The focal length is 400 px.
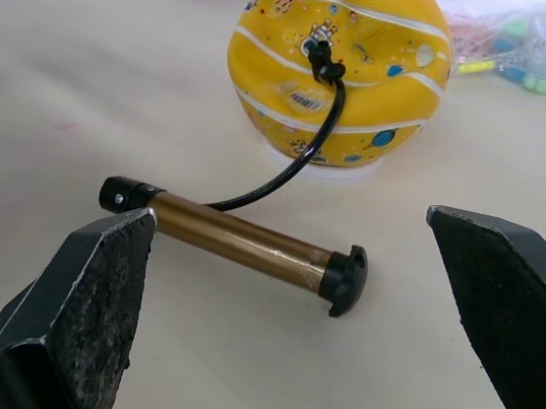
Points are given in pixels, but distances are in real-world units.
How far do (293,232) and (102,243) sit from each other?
0.236 m

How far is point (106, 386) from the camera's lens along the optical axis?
0.233 feet

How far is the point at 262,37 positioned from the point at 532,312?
30.8 cm

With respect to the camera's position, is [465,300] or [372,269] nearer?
[465,300]

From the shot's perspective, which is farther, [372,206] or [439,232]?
[372,206]

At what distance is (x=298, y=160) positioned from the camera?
0.876 ft

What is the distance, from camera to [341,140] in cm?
28.8

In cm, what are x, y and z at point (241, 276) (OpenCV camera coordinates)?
(-2.2, 4.9, 27.2)

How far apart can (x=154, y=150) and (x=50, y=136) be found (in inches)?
4.20

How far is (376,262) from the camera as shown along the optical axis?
0.938 feet

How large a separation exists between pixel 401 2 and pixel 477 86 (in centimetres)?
27.0

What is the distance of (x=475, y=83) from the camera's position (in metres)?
0.497

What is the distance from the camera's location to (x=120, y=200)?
27.2 centimetres

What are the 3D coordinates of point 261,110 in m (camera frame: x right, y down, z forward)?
(-0.009, -0.072, 0.301)

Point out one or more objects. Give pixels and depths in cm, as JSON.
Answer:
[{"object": "ball", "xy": [345, 67], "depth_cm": 28.8}]

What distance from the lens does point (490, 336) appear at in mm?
80

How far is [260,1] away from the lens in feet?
1.048
